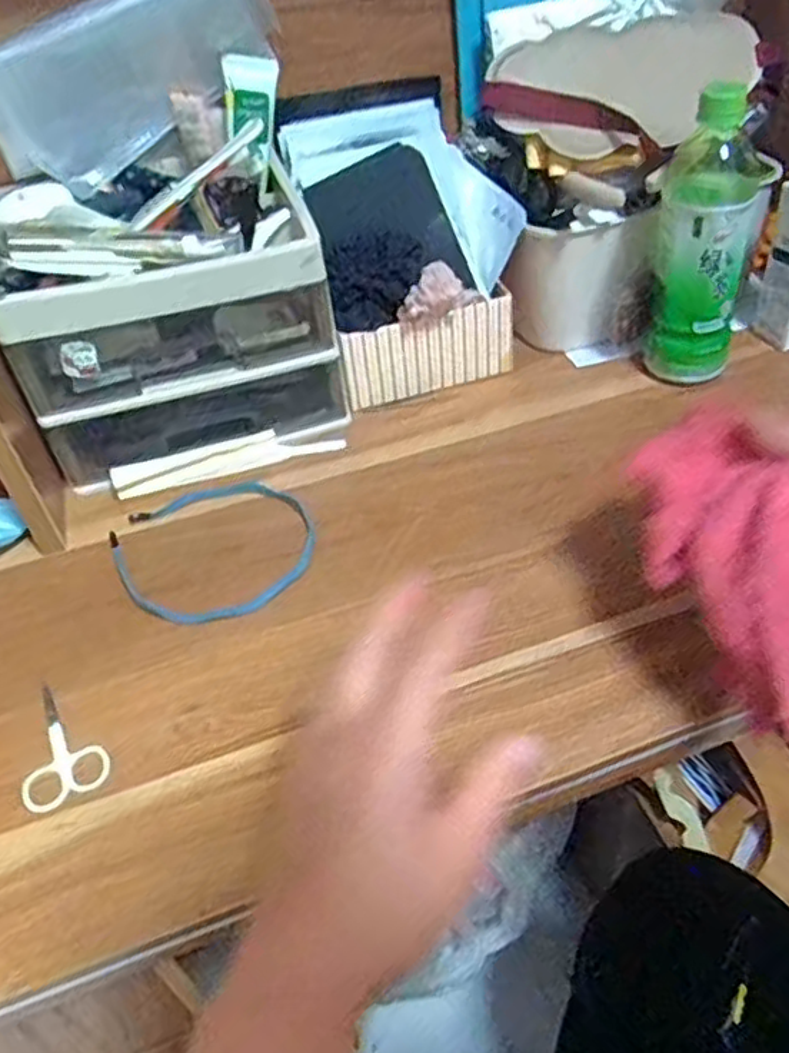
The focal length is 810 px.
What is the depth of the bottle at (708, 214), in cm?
60.6
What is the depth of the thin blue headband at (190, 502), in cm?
53.6
